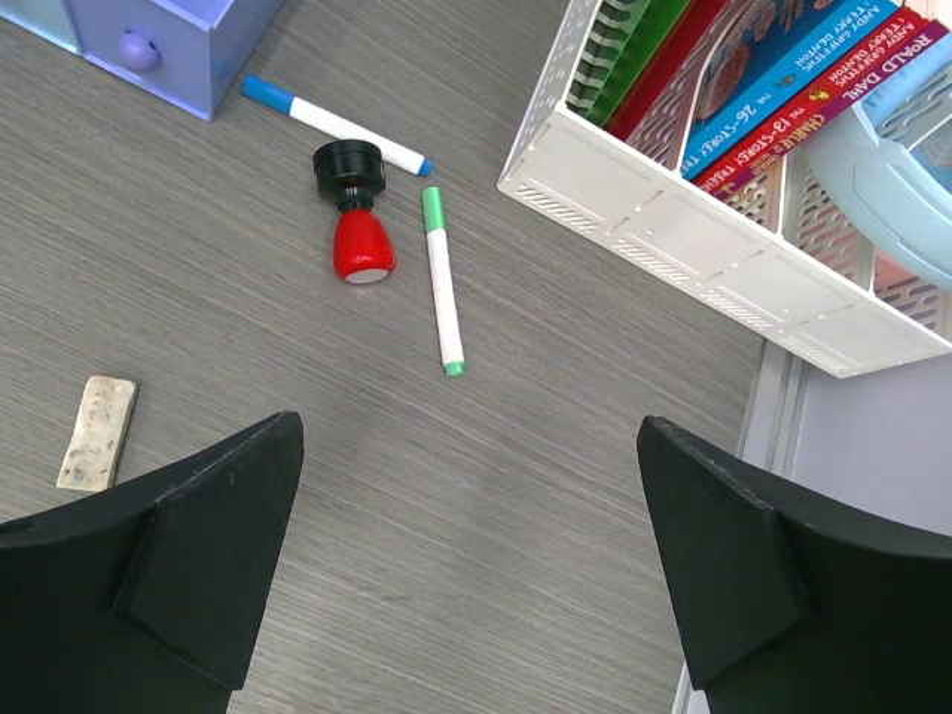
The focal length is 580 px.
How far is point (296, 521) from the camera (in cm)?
30.5
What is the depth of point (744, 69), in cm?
33.0
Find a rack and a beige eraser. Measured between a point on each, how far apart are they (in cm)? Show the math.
Rack: at (801, 289), depth ≈ 38.9 cm
Beige eraser: at (87, 469), depth ≈ 26.8 cm
Offset in the image plane ≈ 41.0 cm
Depth offset = 38.9 - 26.8 = 12.1 cm
Distance = √(offset in the image plane² + depth offset²) = √(41.0² + 12.1²) = 42.7 cm
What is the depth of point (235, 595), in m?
0.110
